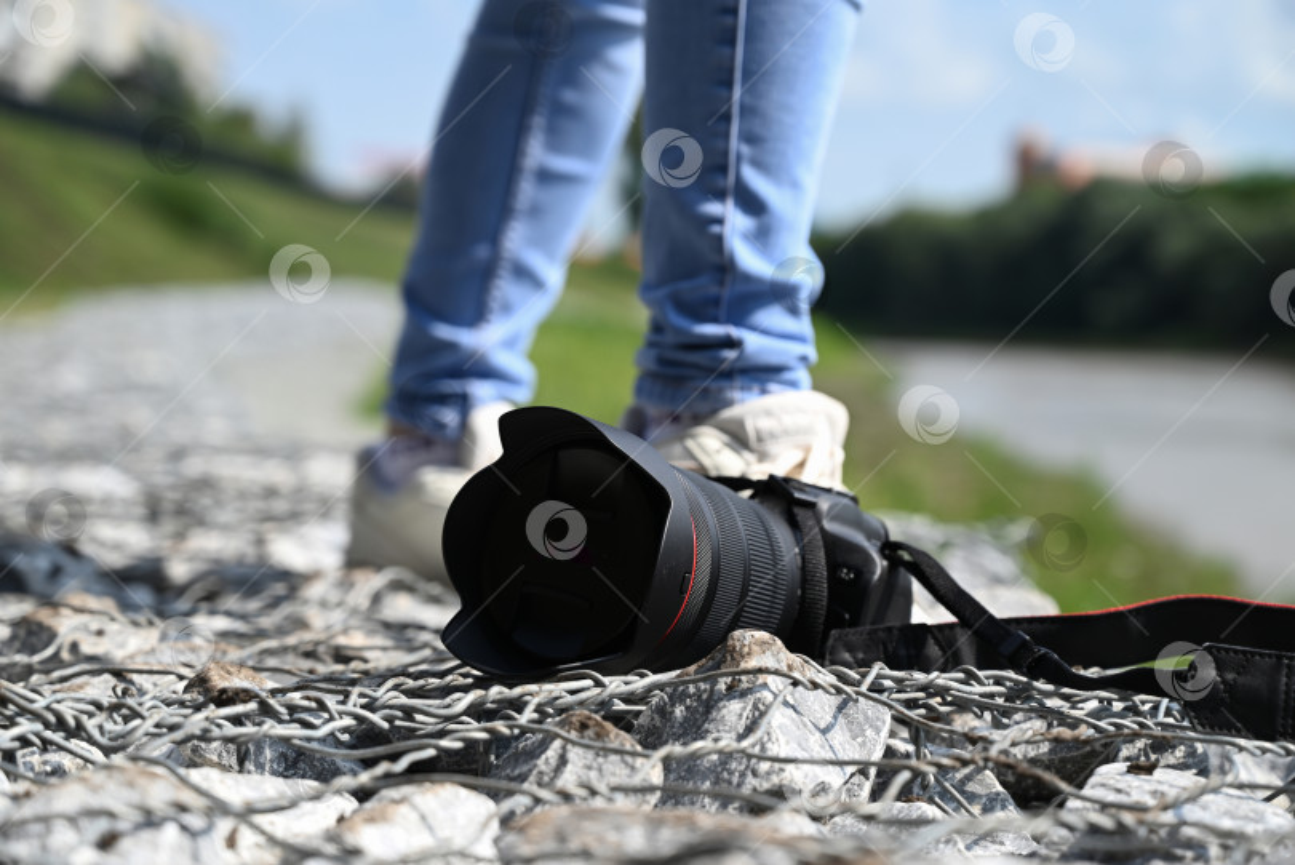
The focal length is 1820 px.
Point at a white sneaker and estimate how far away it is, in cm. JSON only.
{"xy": [755, 438], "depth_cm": 84.2}
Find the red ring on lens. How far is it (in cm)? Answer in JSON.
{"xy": [689, 585], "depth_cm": 70.8}
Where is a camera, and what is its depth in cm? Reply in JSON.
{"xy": [648, 557], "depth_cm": 71.1}
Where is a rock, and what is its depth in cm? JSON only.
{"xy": [779, 736], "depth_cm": 65.6}
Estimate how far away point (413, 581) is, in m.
1.037
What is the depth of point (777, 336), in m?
0.861
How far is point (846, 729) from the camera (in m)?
0.682
